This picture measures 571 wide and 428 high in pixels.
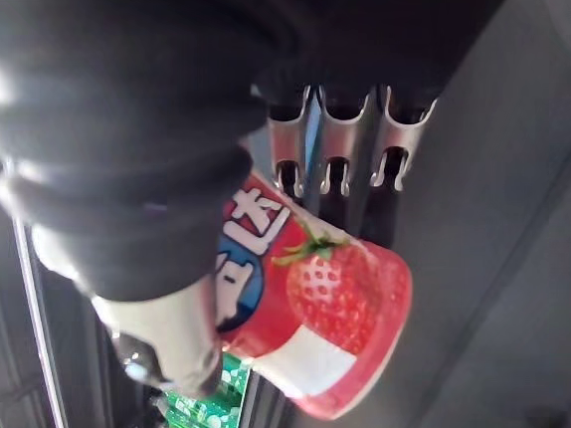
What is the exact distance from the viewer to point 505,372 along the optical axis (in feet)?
1.653

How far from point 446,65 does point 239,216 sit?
0.065 meters

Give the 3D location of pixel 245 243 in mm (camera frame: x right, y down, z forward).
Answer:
(-11, 8, 82)

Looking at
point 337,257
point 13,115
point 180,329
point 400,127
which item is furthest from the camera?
point 400,127

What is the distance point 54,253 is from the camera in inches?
2.17

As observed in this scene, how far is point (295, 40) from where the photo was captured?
59 millimetres

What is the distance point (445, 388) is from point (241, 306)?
654mm

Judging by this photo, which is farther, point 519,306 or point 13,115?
point 519,306

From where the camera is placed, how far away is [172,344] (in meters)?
0.066

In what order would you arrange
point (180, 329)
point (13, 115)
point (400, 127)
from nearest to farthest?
point (13, 115)
point (180, 329)
point (400, 127)

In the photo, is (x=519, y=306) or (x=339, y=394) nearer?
(x=339, y=394)

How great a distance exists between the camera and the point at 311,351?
0.081 metres

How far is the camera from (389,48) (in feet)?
0.222

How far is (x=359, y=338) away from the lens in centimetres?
8.1

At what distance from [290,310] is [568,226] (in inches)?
20.13

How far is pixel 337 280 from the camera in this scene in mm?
83

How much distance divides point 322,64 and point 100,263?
6.2 centimetres

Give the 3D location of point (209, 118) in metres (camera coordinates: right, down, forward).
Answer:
(-0.013, -0.016, 0.051)

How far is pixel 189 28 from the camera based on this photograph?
44 millimetres

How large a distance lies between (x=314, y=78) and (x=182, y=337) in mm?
67

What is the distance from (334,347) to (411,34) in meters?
0.078

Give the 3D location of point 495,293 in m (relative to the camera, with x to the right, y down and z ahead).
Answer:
(0.339, 0.128, 0.479)

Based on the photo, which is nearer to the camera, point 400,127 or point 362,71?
point 362,71
